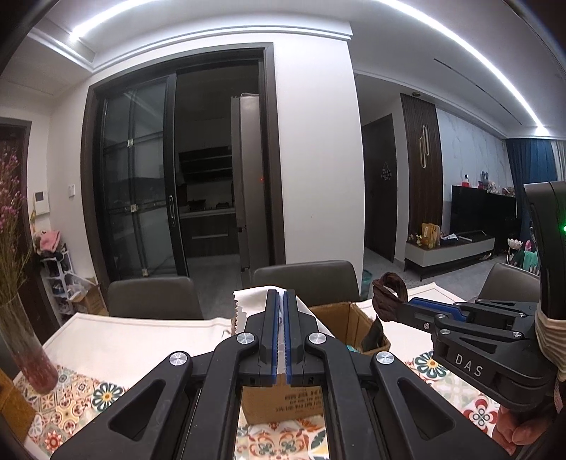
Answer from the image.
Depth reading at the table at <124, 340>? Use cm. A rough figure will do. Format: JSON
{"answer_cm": 48}
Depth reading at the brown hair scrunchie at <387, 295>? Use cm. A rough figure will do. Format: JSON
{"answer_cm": 17}
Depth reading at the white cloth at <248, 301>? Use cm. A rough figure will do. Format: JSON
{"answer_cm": 13}
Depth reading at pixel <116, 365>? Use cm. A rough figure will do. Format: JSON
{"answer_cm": 37}
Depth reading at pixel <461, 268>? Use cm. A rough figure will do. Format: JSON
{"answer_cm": 227}
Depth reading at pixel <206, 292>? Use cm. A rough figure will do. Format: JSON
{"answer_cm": 234}
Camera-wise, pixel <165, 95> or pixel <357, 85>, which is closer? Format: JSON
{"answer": "pixel <165, 95>"}
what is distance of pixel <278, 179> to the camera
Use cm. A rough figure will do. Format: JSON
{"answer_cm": 137}
